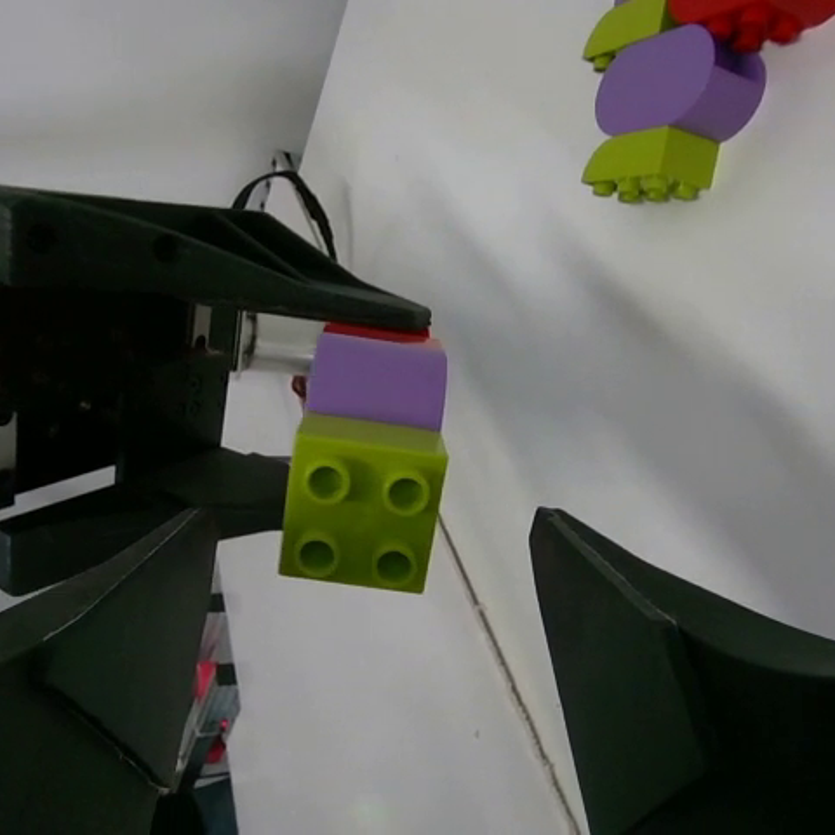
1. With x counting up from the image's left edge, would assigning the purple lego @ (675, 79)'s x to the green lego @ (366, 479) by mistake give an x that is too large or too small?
Too large.
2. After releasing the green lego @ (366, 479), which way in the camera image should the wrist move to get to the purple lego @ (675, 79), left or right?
Right.
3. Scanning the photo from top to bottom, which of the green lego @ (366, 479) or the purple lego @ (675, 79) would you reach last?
The green lego.
